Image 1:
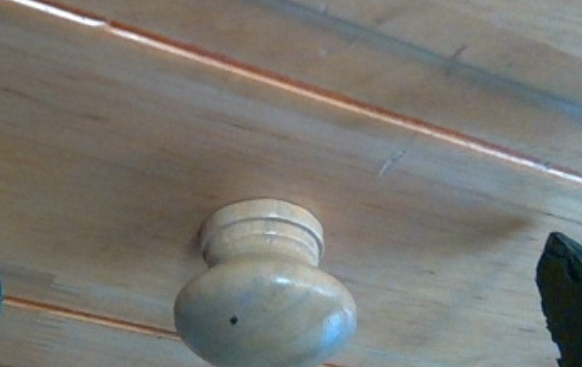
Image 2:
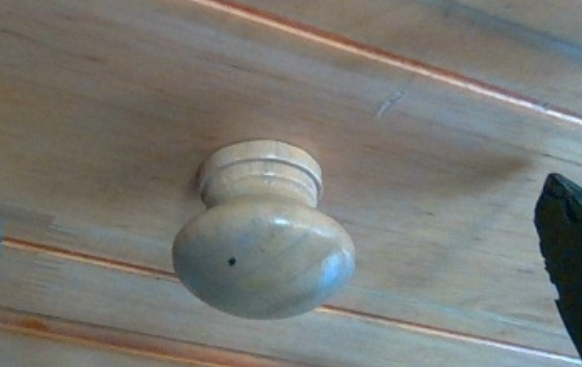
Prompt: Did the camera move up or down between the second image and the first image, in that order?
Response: Up.

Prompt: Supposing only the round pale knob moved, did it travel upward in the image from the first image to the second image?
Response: Yes.

